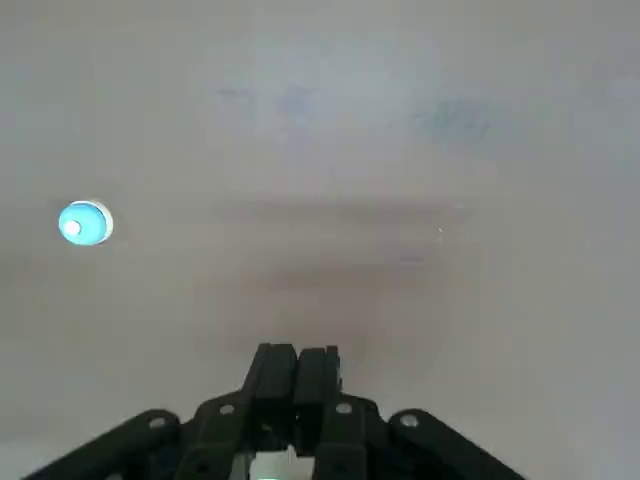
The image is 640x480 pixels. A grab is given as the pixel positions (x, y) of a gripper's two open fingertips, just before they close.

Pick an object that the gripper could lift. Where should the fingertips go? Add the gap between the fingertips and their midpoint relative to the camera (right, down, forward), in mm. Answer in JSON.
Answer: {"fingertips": [[74, 195], [101, 249]], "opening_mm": 80, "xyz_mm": [-325, -30, 531]}

